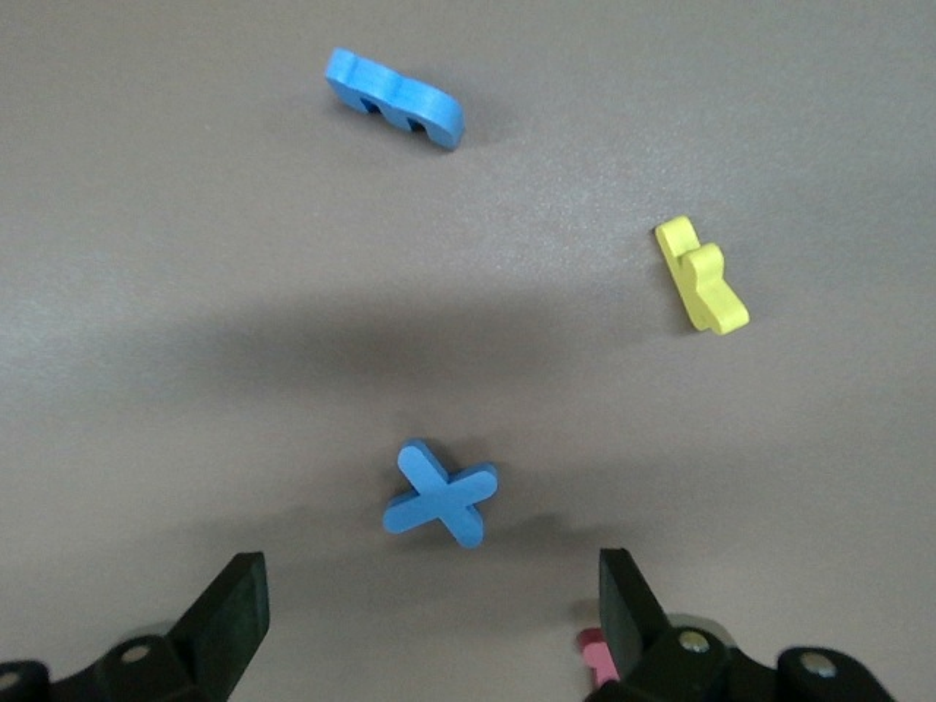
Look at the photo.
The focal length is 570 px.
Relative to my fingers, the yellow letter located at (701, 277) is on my right.
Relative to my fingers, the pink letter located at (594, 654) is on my right.
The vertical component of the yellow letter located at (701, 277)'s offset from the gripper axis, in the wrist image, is 81 mm up.
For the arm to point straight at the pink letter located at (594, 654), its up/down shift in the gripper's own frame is 38 mm down.
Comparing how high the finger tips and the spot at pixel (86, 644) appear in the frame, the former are higher.
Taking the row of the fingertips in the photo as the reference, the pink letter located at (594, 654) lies below it.
